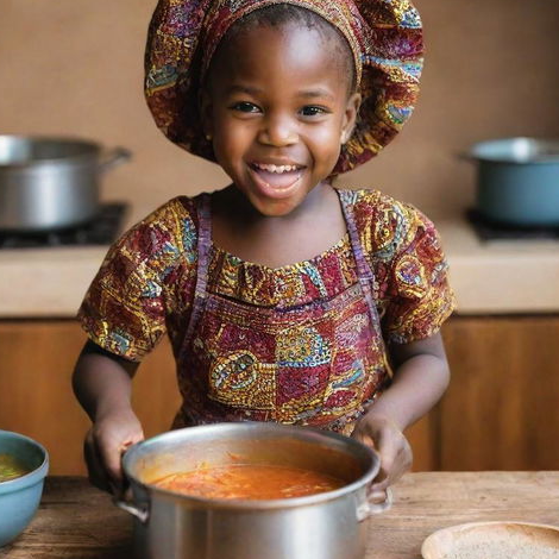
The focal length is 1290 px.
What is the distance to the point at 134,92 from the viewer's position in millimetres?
3305

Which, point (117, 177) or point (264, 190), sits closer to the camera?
point (264, 190)

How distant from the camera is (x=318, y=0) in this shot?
156cm

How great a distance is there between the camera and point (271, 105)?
4.98ft

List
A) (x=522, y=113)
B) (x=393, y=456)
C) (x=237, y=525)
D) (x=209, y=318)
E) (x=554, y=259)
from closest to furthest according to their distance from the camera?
(x=237, y=525) → (x=393, y=456) → (x=209, y=318) → (x=554, y=259) → (x=522, y=113)

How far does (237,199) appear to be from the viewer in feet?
5.69

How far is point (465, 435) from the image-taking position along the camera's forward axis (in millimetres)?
2966

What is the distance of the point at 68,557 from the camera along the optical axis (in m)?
1.41

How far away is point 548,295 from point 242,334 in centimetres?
134

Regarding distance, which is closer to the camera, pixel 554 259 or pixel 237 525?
pixel 237 525

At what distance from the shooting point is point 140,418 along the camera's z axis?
115 inches

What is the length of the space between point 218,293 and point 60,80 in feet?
5.75

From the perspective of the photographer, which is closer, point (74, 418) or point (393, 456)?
point (393, 456)

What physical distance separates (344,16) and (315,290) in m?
0.36

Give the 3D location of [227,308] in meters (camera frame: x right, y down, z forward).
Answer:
(-0.07, 0.04, 1.70)

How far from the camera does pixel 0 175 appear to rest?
293cm

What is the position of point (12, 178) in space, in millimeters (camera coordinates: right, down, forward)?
(-608, -229, 2931)

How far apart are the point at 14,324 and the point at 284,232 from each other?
1.33 meters

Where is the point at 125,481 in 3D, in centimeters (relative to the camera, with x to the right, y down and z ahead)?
(-16, 20, 131)

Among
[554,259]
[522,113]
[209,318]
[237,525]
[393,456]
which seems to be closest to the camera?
[237,525]

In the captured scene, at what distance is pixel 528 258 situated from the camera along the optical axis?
9.33 feet

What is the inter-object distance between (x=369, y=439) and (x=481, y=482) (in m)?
0.25

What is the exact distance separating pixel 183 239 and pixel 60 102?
1.71m
